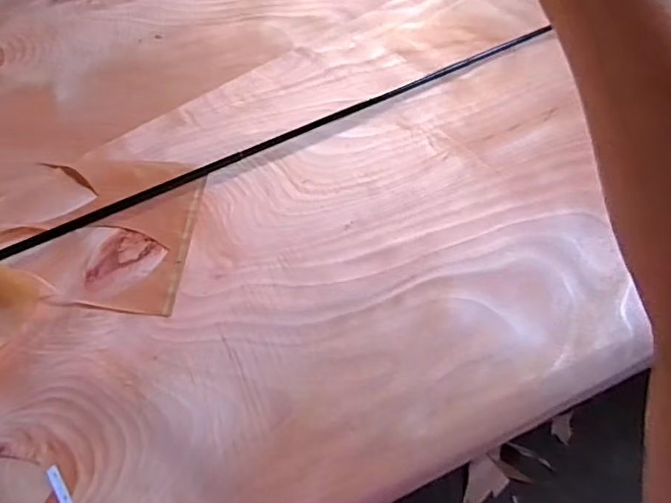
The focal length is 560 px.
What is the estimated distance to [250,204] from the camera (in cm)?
94.2

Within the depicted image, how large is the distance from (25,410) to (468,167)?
800 mm

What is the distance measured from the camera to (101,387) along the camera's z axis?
0.773m

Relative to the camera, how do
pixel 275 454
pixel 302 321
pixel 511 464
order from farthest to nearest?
pixel 511 464 → pixel 302 321 → pixel 275 454

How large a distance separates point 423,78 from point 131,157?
597 millimetres

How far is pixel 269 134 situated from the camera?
1023 mm

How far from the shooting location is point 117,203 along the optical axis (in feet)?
3.071

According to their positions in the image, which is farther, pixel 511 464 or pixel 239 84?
pixel 511 464

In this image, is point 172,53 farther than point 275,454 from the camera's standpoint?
Yes

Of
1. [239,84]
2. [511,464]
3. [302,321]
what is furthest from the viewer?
[511,464]

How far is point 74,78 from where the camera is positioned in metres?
1.121

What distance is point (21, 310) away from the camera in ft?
2.686

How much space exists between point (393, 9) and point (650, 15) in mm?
1145

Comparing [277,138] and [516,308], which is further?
[277,138]

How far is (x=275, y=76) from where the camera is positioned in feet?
3.721

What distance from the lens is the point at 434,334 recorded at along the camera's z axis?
84.6 centimetres

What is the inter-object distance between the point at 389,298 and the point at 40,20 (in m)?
1.068

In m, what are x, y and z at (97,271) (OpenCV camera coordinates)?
(-0.385, 0.031, 0.865)

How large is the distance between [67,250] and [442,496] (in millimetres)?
1032

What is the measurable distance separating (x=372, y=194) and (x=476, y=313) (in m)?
0.256

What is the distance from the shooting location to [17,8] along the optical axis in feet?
4.252

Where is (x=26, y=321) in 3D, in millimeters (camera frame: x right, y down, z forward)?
(-471, 106, 809)

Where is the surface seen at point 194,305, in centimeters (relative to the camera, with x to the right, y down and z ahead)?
(-21.9, 8.1, 84.1)
